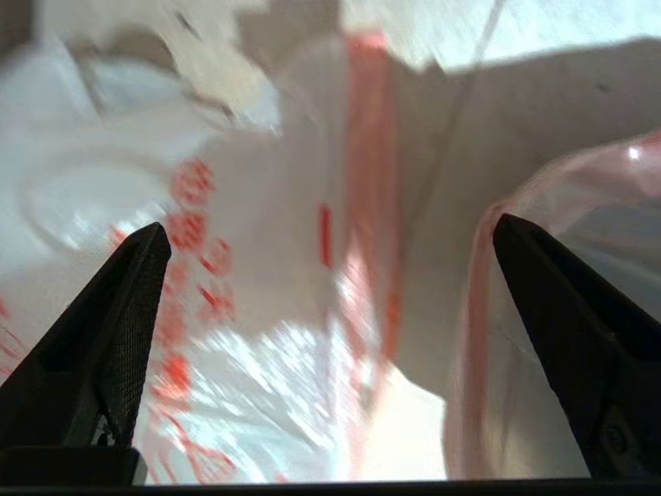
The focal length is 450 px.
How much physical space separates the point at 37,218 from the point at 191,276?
9.4cm

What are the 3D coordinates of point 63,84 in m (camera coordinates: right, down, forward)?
(-0.162, -0.099, 0.258)

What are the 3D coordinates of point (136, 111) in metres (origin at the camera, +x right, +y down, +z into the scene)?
(-0.116, -0.082, 0.261)

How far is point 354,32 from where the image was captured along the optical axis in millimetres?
299

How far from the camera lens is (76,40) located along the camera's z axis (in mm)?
310

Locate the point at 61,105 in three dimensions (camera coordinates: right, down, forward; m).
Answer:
(-0.158, -0.084, 0.251)

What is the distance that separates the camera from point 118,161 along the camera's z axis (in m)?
0.249

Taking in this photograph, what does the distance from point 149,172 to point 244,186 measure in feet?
0.183

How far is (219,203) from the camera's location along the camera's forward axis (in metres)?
0.269

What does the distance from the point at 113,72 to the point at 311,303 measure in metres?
0.203

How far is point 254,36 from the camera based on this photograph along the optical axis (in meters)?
0.304

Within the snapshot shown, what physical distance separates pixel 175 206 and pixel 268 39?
0.445 ft

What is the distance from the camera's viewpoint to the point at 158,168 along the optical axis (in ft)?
0.832

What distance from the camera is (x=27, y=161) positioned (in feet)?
0.795

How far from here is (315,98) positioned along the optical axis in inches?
11.59

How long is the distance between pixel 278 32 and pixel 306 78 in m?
0.040

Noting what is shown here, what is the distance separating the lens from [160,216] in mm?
250

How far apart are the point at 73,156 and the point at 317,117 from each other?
149 millimetres
